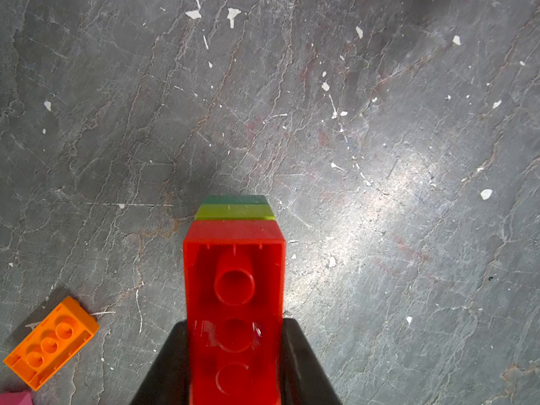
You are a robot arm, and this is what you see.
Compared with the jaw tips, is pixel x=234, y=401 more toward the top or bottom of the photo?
Pixel x=234, y=401 is closer to the bottom edge than the jaw tips.
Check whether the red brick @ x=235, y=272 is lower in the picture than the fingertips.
No.
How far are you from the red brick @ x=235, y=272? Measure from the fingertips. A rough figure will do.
The fingertips are 0.03 m from the red brick @ x=235, y=272.
